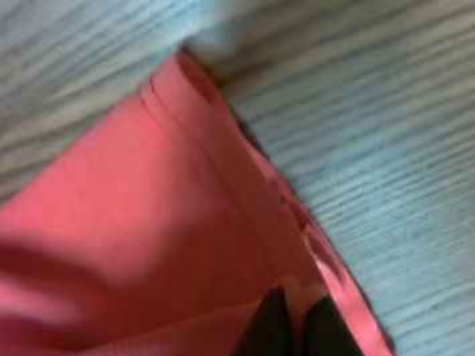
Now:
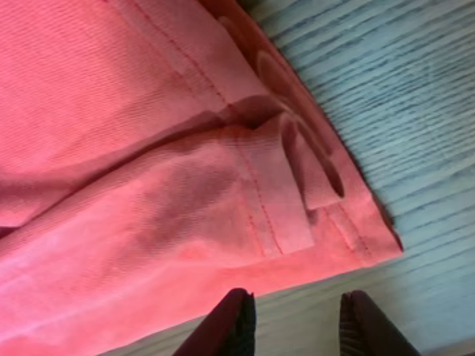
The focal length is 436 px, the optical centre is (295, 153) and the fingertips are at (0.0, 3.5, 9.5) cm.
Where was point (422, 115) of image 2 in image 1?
[409, 261]
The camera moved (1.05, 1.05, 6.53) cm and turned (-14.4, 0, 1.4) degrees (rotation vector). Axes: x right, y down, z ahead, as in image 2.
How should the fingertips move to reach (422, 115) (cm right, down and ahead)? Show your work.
Same point in image 1: (409, 261)
Lens distortion: small
Corrected for the turn = (409, 261) rotated by (14.4, 0, -1.4) degrees = (407, 147)
Disparity in y = 147 - 115 = 32 px
Pixels from centre = 147 - 153 = -6 px
Depth = (focal length * move down - pixels from centre * move ahead) / disparity = (436 * 1.05 - (-6) * 6.53) / 32 = (457.8 - (-39.18)) / 32 = 496.98 / 32 = 15.5 cm
Right of the camera = (x - centre x) * depth / focal length = (422 - 295) * 15.5 / 436 = 4.5 cm
Down from the camera = (y - centre y) * depth / focal length = (115 - 153) * 15.5 / 436 = -1.4 cm
Offset = (right, down, depth) - fingertips = (4.5, -1.4, 15.5) - (0.0, 3.5, 9.5) = (4.5, -4.9, 6.0) cm
Would closing now pinch that exact spot? no
